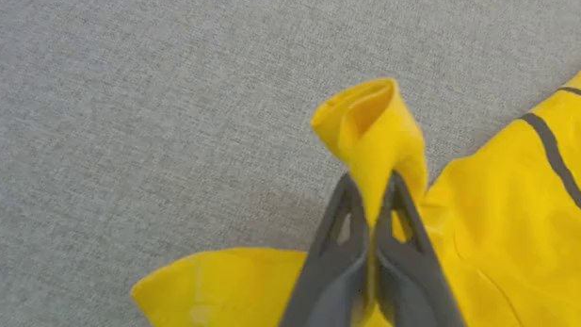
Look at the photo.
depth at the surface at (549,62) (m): 0.211
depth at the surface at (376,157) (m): 0.095
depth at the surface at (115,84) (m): 0.182
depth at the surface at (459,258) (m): 0.156
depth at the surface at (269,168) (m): 0.170
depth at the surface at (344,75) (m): 0.193
